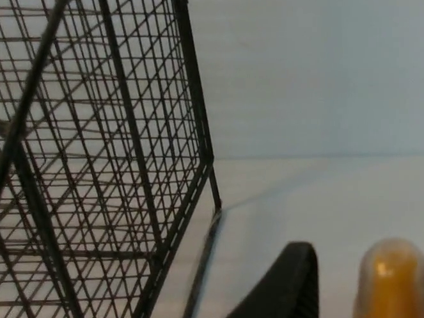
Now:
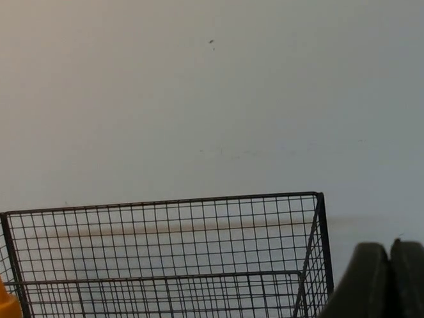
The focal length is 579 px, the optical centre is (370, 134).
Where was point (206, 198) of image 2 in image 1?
out of view
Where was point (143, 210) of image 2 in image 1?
out of view
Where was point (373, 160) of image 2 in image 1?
out of view
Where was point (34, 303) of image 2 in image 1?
out of view
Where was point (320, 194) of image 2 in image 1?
out of view
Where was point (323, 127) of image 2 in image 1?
out of view
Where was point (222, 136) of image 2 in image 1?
out of view
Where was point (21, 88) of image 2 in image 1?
out of view
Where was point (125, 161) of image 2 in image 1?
out of view
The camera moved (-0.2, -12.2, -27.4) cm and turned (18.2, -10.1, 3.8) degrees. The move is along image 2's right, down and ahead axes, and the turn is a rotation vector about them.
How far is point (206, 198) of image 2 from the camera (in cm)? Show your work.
Same point in image 1: out of view, so can't triangulate
Depth ≈ 65.0 cm
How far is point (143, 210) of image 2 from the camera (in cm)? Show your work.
Same point in image 1: out of view, so can't triangulate
Depth ≈ 66.9 cm
